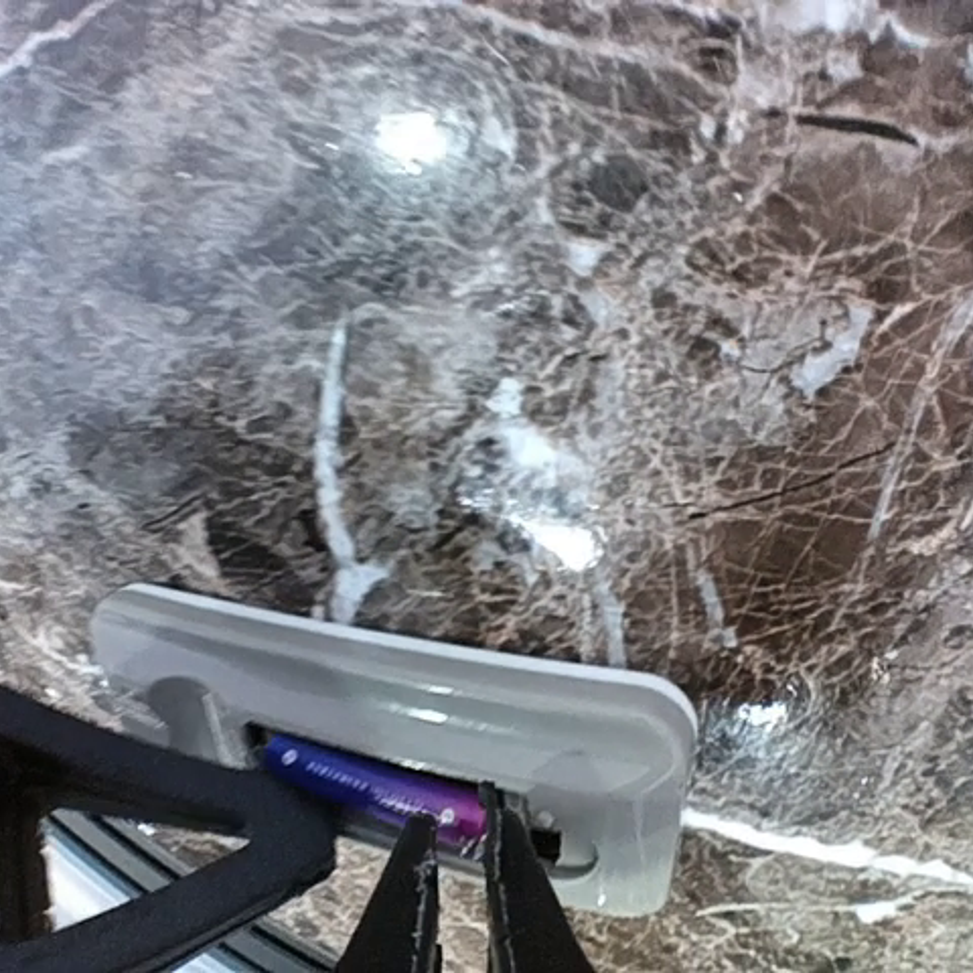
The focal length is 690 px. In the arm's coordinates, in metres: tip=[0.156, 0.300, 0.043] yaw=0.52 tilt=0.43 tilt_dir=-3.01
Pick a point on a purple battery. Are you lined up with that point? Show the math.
Purple battery: at (367, 785)
Spot straight below the gripper: (480, 810)
Error right in the picture ≈ -0.019 m
Error up in the picture ≈ -0.002 m
Picture right, in the arm's axes = (cos(yaw), sin(yaw)) = (cos(0.52), sin(0.52)) = (0.868, 0.497)
Picture up, in the arm's axes = (-sin(yaw), cos(yaw)) = (-0.497, 0.868)
Move = error right × picture right + error up × picture up = -0.019 × (0.868, 0.497) + (-0.002) × (-0.497, 0.868) = (-0.015, -0.011) m
Target = tip + move = (0.156, 0.300) + (-0.015, -0.011) = (0.141, 0.289) m
Length of the move = √((-0.015)² + (-0.011)²) = 0.019 m
Lined up (within 0.02 m)? 0.019 < 0.02, so yes
